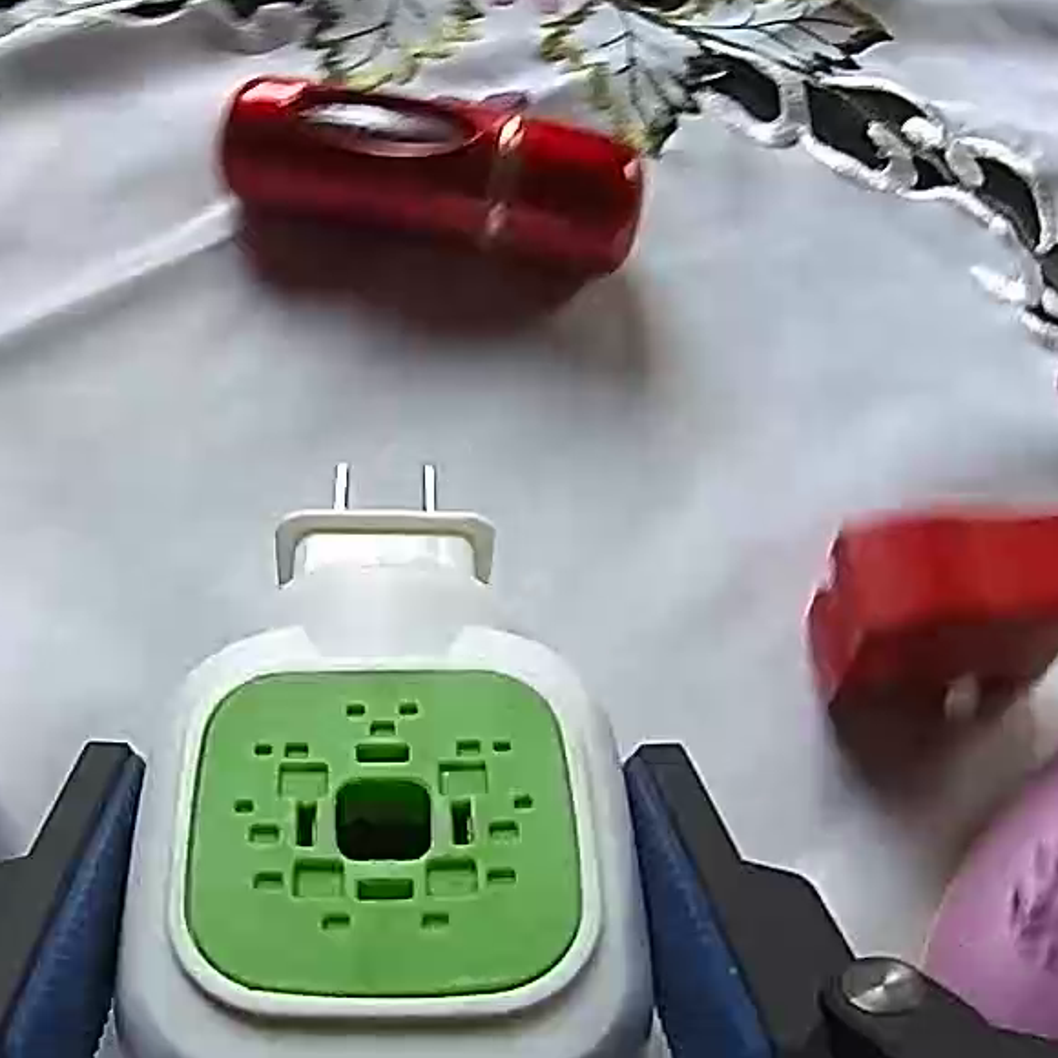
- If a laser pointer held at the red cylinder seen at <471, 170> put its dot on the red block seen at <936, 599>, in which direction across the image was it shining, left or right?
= right
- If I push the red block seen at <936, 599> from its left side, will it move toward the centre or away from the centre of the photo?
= away from the centre
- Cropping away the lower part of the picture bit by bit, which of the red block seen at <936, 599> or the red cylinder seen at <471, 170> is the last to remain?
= the red cylinder
